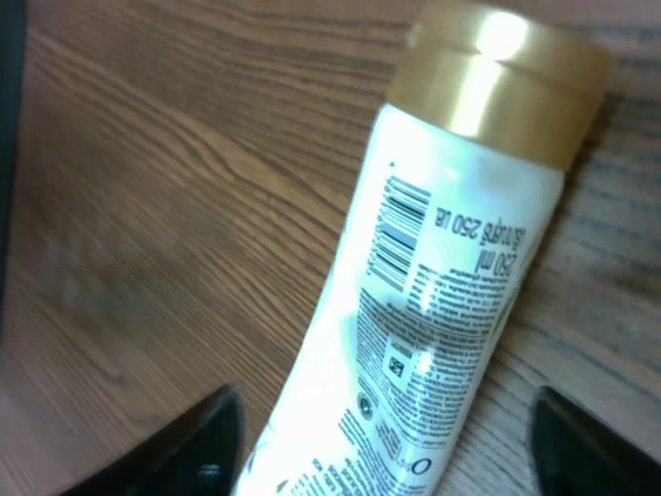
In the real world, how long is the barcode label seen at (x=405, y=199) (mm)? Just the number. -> 25
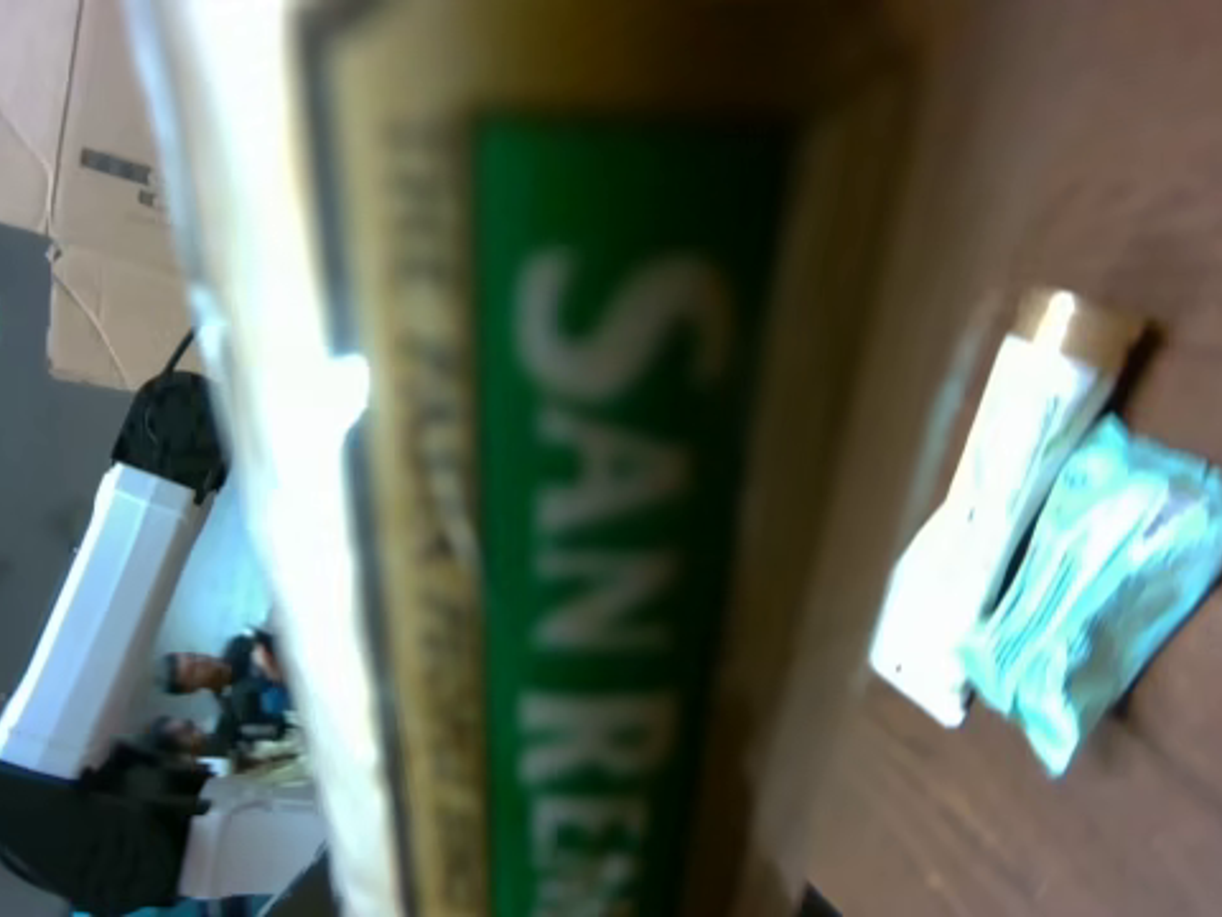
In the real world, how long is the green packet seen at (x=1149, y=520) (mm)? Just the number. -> 125
